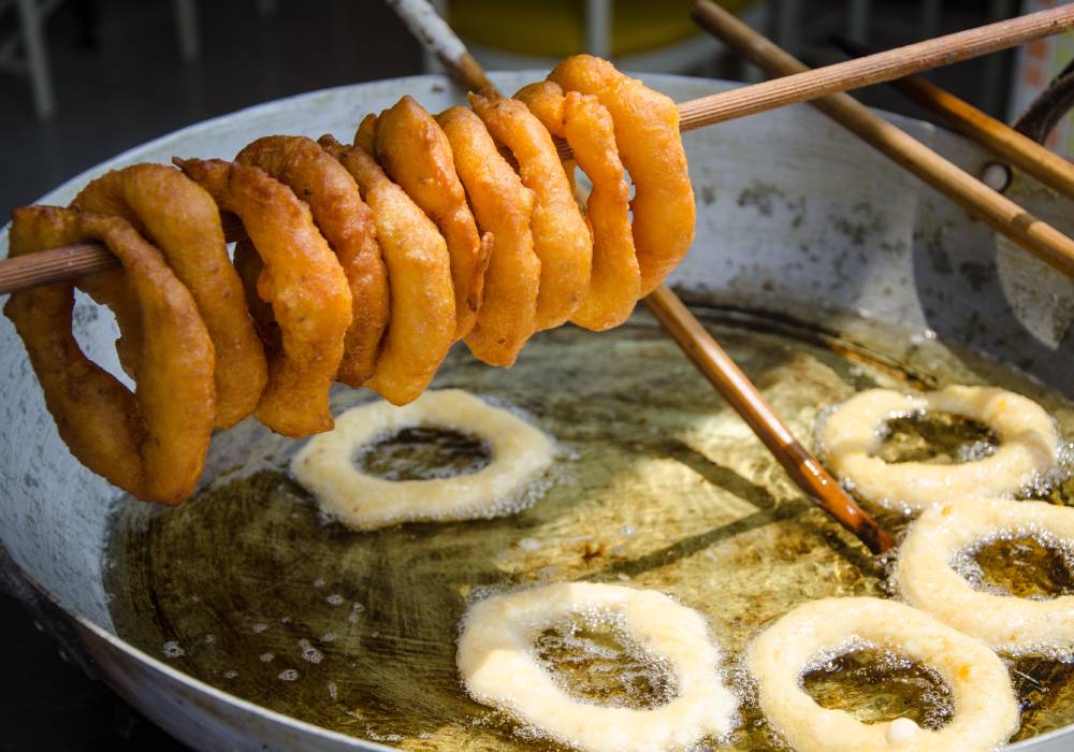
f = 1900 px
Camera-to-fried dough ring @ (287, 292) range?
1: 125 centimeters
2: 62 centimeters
2
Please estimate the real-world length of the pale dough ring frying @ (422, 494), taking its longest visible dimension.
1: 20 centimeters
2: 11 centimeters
2
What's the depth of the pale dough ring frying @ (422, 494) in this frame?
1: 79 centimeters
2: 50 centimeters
1
